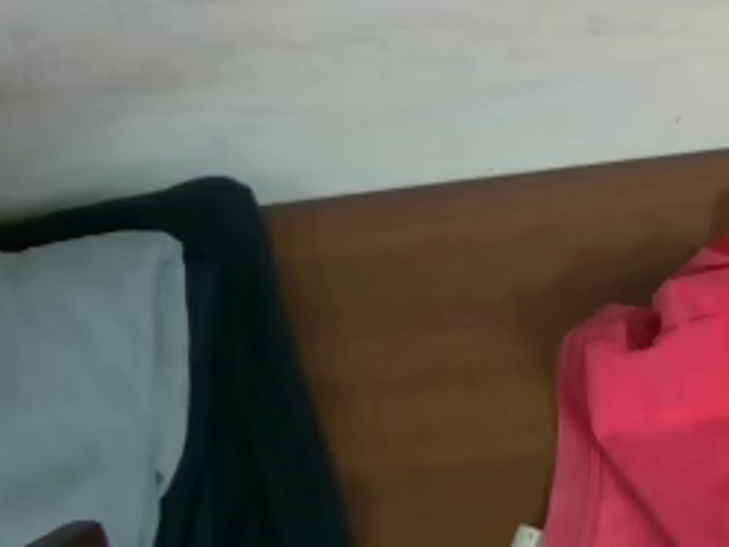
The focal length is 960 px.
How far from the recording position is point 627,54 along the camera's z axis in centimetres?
42.4

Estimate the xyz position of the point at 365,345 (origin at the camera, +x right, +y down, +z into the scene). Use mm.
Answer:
(3, 36, 501)

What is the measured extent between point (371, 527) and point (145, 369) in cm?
12.6

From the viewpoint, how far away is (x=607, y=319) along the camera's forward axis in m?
0.455

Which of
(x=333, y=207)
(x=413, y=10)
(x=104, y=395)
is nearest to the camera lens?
(x=413, y=10)

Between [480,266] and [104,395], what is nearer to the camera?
[104,395]

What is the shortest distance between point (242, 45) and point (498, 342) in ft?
0.620

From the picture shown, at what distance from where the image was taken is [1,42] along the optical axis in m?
0.417

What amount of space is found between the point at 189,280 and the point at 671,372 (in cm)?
22.9

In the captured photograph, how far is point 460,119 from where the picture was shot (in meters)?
0.473

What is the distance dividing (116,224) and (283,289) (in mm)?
86

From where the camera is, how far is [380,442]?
479 mm

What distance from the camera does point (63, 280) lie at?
440mm

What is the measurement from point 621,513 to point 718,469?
0.050m

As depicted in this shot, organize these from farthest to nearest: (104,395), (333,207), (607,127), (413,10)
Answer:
1. (333,207)
2. (607,127)
3. (104,395)
4. (413,10)

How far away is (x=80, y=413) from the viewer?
426mm

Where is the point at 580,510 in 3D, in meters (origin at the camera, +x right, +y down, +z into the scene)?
(0.100, 0.110, 0.435)

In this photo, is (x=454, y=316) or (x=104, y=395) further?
(x=454, y=316)

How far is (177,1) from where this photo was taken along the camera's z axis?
39.3cm

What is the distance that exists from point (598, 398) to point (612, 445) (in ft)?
0.076

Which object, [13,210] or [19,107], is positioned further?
[13,210]

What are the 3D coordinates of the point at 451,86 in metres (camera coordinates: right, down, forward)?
(0.041, -0.087, 0.446)

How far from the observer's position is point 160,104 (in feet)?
1.498
